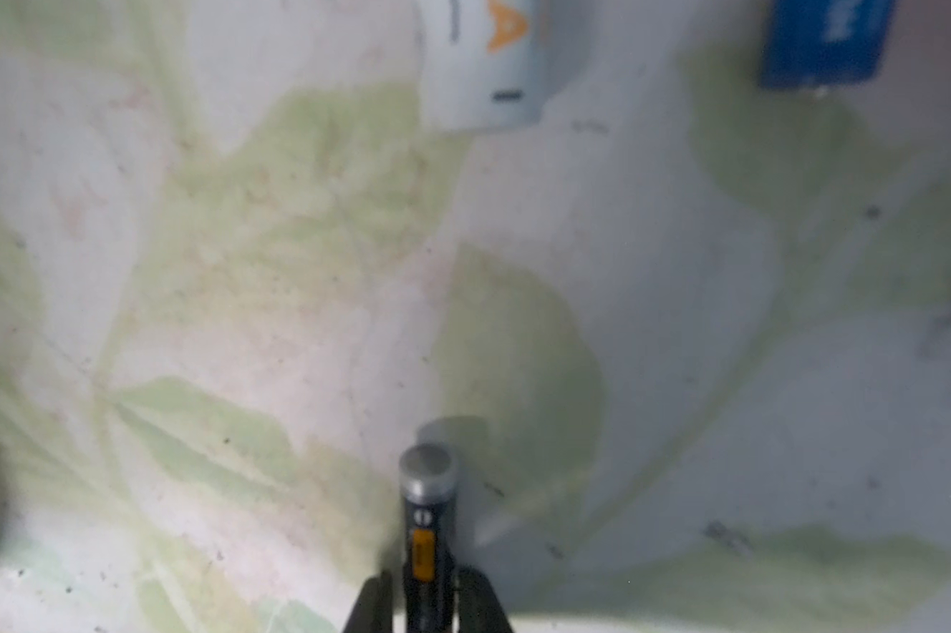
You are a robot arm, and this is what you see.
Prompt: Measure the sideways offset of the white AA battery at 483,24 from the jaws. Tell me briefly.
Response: Roughly 0.6 centimetres right for the white AA battery at 483,24.

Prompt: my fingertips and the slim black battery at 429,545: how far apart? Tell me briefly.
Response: approx 2.2 centimetres

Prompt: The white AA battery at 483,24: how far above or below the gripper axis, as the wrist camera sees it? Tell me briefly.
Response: Nudge it 9.1 centimetres up.

